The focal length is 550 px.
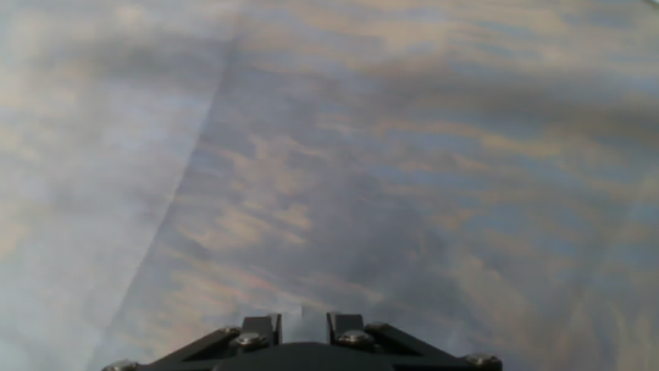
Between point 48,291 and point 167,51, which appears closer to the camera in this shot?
point 167,51

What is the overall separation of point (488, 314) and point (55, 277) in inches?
8.77

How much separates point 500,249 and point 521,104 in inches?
2.84

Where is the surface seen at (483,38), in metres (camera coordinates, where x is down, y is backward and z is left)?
(-0.069, -0.261, -0.073)

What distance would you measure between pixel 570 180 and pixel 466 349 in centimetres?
9.9

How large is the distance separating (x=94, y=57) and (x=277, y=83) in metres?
0.090

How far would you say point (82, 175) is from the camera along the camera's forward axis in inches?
10.82

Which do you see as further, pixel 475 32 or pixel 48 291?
pixel 48 291

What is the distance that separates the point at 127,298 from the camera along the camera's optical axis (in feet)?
0.934

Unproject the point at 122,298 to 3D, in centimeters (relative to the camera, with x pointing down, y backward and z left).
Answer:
(5.8, -28.5, 10.7)

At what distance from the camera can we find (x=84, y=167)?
0.900 ft

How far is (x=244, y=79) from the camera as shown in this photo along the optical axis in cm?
26.6

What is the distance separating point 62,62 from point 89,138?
3.9 cm

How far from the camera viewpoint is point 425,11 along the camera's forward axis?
260 millimetres

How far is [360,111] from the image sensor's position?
0.269 m

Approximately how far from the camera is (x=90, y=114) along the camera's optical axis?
0.886ft

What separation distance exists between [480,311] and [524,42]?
13.4cm

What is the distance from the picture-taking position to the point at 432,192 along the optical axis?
0.275m

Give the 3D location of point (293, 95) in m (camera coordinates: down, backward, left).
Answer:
(-0.044, -0.267, 0.018)

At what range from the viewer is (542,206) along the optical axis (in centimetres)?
27.5
